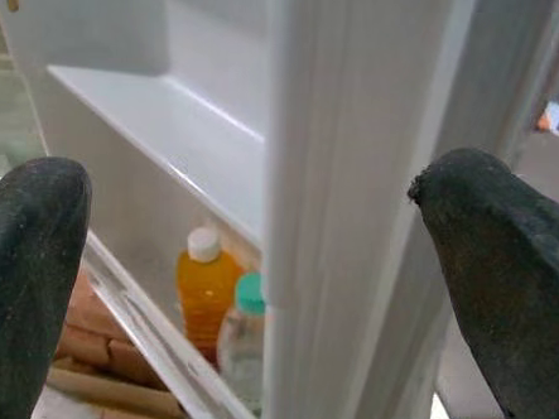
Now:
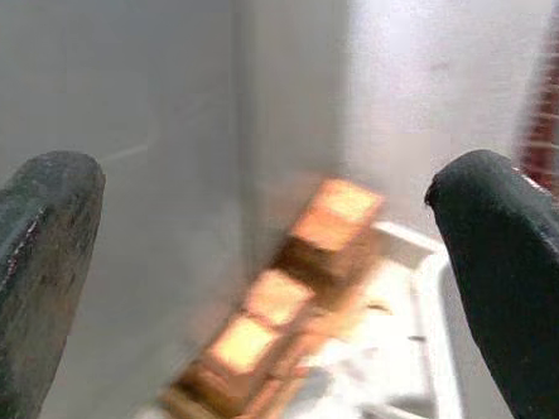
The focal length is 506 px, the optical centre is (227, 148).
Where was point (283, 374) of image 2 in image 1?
hidden
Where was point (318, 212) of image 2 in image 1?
hidden
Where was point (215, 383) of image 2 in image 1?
hidden
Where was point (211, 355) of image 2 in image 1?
hidden
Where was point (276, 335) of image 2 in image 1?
hidden
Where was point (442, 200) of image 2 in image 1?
on the gripper
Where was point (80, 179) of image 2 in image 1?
on the gripper
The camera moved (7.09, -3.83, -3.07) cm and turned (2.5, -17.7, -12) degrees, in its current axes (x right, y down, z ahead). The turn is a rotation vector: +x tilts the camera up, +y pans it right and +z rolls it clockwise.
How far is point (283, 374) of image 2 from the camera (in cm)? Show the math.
In image 1: hidden, so can't triangulate
Depth by eye: about 87.2 cm
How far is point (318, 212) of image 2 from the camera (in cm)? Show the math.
In image 1: hidden, so can't triangulate
Depth by eye: about 98.8 cm
